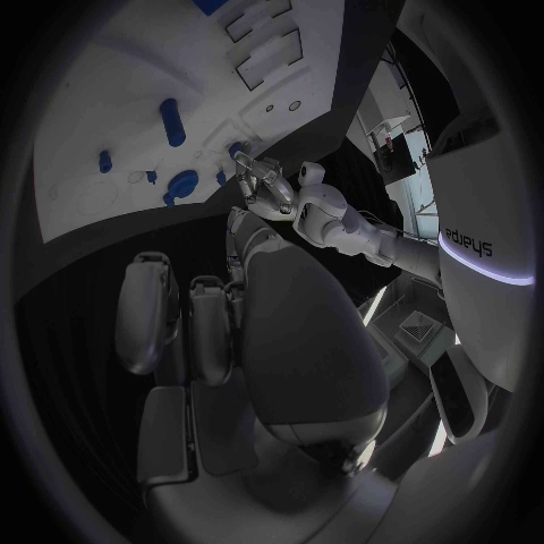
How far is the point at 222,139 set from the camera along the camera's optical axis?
20.1cm

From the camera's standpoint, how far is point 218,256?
78.3cm

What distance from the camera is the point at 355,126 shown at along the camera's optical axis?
3.638ft

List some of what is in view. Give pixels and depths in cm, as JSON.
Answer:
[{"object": "peg", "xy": [172, 120], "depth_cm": 9.1}, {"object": "disc", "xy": [181, 185], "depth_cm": 23.2}]

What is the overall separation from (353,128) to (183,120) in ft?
5.562

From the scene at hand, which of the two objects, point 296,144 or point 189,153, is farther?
point 296,144

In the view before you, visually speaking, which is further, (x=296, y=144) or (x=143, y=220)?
(x=296, y=144)

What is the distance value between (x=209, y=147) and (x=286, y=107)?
0.134 metres

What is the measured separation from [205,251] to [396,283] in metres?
3.179

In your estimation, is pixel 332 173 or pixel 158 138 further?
pixel 332 173

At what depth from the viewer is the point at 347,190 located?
114.3 cm

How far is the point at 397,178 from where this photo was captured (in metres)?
1.089

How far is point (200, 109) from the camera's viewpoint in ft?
0.424

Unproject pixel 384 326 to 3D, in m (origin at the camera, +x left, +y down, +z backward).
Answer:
(-2.129, 0.807, -2.227)

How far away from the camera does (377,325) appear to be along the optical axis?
232.6 centimetres

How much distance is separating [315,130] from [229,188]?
28.4 centimetres

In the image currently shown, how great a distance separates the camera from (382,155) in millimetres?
1108

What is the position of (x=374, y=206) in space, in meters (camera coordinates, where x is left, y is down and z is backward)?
(-0.972, -0.473, -1.142)
